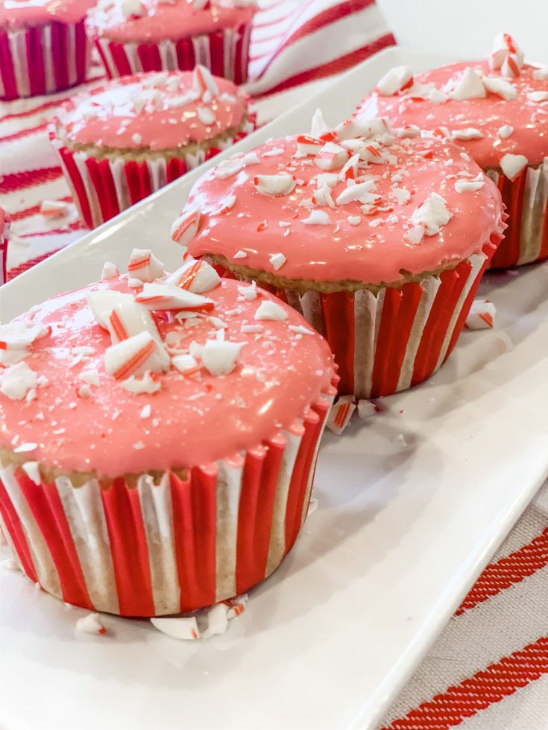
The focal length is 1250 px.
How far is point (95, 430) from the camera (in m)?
0.230
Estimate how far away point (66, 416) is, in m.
0.233
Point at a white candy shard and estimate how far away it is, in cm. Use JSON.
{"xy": [172, 298], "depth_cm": 24.8}
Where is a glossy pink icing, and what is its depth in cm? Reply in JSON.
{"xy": [342, 237], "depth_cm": 27.5}
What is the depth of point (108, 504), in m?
0.231
